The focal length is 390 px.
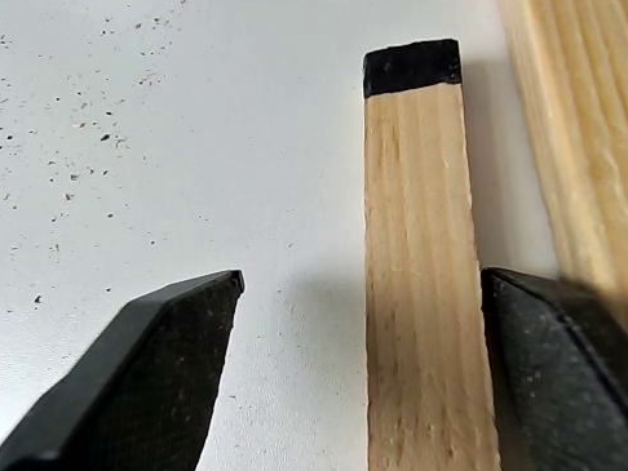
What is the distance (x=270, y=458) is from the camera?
0.316 ft

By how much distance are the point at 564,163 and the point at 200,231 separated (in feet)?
0.340

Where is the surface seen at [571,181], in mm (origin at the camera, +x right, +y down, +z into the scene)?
(58, -12, 84)

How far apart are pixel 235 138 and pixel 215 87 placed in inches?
1.05

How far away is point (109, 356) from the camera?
0.062 m

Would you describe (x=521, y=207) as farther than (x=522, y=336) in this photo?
Yes

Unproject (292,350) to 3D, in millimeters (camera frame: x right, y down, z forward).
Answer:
(-6, 31, 105)

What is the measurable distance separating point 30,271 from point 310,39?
12.5cm

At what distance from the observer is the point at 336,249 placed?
0.377 feet

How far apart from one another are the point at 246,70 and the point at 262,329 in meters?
0.096

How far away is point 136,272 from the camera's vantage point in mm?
128

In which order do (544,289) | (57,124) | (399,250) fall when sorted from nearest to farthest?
(544,289) < (399,250) < (57,124)

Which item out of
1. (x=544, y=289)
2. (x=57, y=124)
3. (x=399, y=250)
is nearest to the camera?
(x=544, y=289)

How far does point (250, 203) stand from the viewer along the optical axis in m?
0.126

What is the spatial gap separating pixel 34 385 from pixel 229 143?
0.094m

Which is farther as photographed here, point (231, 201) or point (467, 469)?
point (231, 201)

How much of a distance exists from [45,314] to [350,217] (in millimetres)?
100

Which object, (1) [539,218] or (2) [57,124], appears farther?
(2) [57,124]

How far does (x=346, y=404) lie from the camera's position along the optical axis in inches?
3.83

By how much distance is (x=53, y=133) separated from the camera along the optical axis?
0.159 meters

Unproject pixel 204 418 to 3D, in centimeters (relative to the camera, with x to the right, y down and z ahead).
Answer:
(-2.2, 3.7, 7.9)

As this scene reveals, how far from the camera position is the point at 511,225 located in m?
0.103

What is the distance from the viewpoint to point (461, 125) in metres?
0.100
